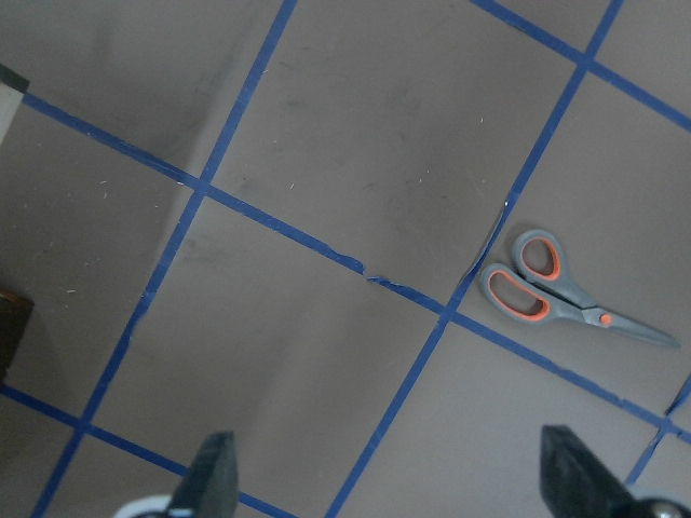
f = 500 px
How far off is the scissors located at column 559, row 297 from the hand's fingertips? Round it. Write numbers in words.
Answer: Thirty-three centimetres.
